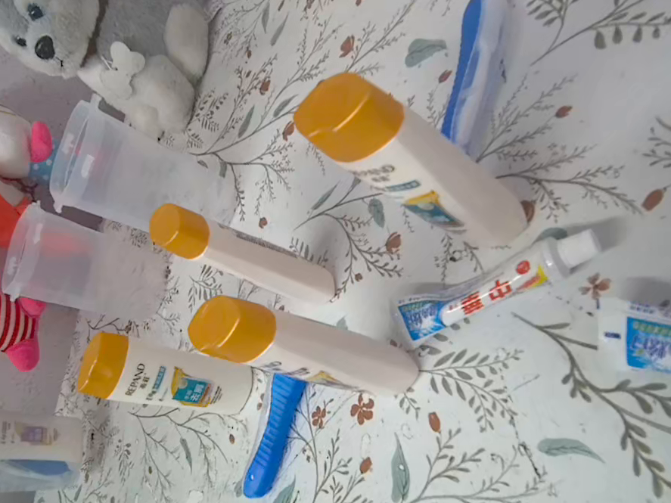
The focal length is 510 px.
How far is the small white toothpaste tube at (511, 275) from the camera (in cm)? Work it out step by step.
Physical size ≈ 9.4 cm
Opposite edges: (402, 323), (597, 238)
Apparent size = sqrt((597 - 402)^2 + (323 - 238)^2) = 213 px
Depth = focal length * physical size / apparent size = 510 * 9.4 / 213 = 22.5 cm
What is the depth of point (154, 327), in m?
0.54
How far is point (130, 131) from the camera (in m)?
0.40
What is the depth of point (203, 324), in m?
0.22
